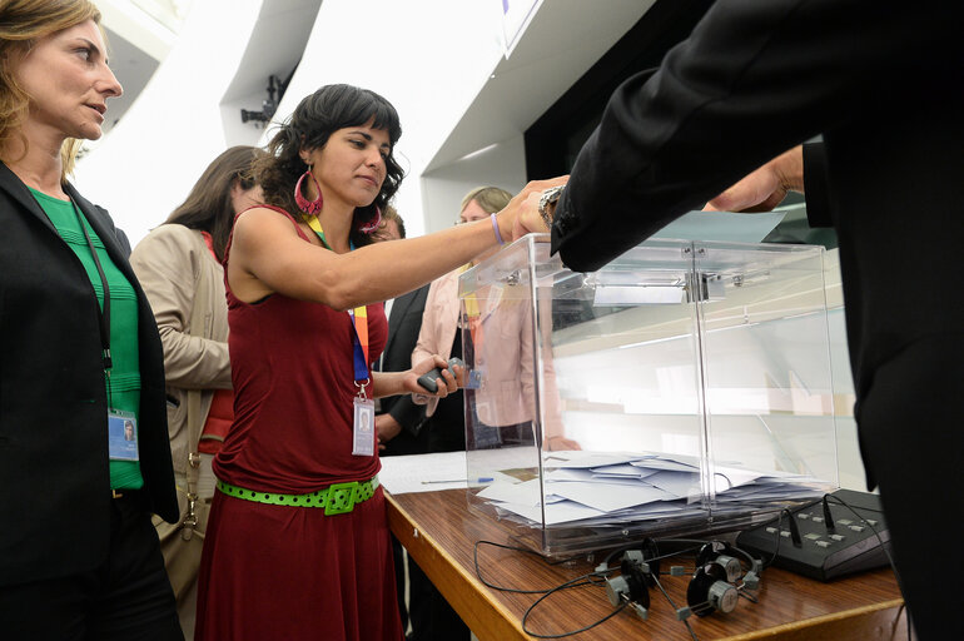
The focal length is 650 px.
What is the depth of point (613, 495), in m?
0.79
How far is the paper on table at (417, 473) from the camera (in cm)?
162.2
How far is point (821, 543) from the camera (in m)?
0.73
